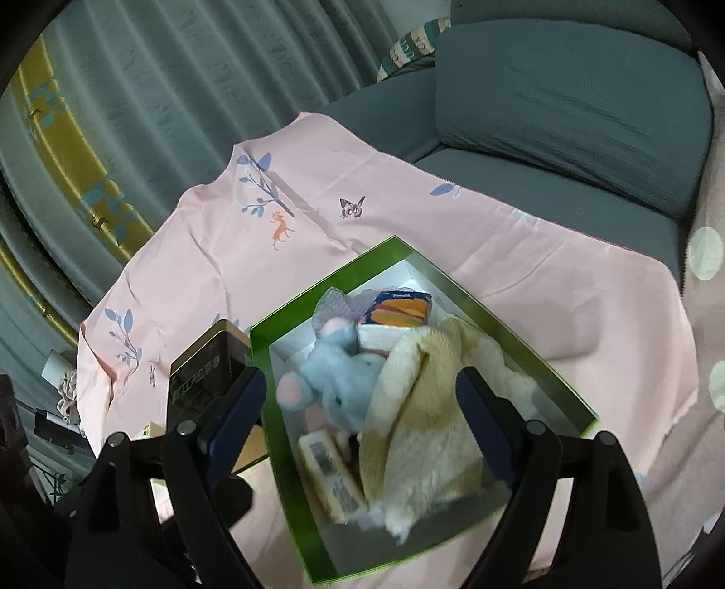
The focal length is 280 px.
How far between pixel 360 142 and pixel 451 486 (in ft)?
2.071

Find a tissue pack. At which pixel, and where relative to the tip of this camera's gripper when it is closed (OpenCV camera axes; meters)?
(400, 307), offset (0.029, -0.028, 0.099)

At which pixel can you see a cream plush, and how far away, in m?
(416, 408), 0.150 m

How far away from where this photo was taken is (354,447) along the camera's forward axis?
19.2 cm

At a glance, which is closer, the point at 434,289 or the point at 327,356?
the point at 327,356

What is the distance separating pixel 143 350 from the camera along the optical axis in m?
0.573

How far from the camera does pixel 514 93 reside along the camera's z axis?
37.0cm

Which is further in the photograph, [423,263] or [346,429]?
[423,263]

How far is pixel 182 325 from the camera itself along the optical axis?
0.558m

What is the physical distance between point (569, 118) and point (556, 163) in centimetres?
9.3

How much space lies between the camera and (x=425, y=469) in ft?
0.441

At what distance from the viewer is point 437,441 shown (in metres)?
0.139

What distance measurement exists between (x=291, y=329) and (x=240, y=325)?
184 mm

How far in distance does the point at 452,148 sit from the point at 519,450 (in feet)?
2.370

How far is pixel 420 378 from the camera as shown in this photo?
0.513 feet

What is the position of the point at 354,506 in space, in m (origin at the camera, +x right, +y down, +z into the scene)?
(-0.007, 0.141, 0.151)

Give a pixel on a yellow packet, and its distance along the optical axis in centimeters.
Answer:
[331, 480], 16.3 centimeters

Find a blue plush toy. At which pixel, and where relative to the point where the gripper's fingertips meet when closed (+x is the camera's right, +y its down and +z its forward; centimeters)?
(345, 380), offset (-1.4, 1.9, 5.2)

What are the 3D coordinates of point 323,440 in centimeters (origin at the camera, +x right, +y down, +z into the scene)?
(-3.0, 10.4, 18.3)

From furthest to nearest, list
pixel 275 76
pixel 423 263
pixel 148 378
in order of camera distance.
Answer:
pixel 275 76 → pixel 148 378 → pixel 423 263

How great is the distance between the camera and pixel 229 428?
0.076 meters

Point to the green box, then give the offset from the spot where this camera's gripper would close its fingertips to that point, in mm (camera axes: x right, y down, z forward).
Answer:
(290,440), offset (-65, 86, 83)
